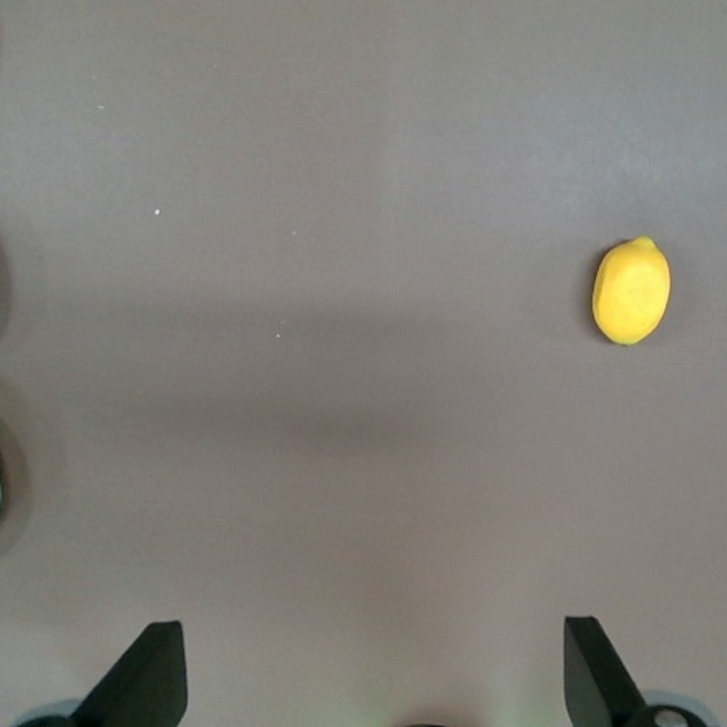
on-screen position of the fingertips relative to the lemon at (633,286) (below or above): below
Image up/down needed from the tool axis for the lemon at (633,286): up
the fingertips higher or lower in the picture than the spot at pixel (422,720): higher
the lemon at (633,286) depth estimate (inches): 20.6
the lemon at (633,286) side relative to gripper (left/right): right
